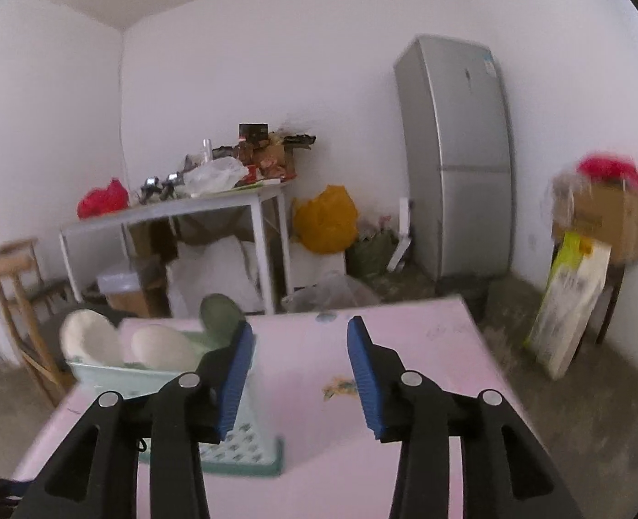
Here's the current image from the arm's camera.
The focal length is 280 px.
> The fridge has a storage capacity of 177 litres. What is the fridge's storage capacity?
The fridge's storage capacity is 177 litres.
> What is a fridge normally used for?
It is used to keep food and drinks cold.
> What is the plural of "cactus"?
Cacti or cactuses.
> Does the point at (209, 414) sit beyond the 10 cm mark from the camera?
No.
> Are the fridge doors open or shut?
They are shut.
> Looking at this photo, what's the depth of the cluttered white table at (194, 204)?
90 cm.
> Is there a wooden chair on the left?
Yes, there is.
